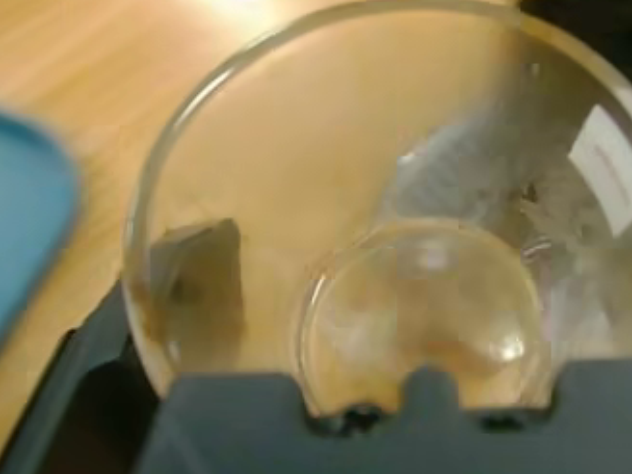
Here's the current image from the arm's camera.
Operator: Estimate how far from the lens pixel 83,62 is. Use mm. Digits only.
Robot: 252
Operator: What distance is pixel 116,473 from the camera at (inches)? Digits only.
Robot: 3.4
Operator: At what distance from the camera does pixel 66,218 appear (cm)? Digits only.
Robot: 21.5
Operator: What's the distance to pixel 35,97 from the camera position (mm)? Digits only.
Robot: 249
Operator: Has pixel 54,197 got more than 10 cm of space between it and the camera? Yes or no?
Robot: yes
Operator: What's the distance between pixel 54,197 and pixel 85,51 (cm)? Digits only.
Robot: 6.8
